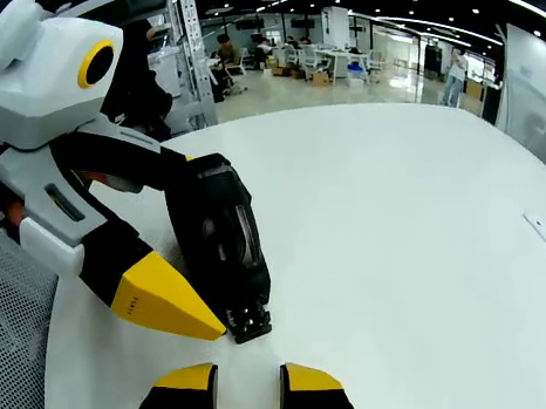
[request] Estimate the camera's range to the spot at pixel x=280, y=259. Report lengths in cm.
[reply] About 19.1 centimeters
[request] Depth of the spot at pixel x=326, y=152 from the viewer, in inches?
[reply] About 13.3 inches
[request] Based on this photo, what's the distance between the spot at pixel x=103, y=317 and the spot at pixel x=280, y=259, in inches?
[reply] About 6.3 inches
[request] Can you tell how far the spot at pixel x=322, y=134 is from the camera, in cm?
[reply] About 39.5 centimeters
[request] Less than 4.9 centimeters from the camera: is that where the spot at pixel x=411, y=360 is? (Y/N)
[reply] N
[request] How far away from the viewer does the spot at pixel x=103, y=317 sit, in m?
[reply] About 0.157 meters
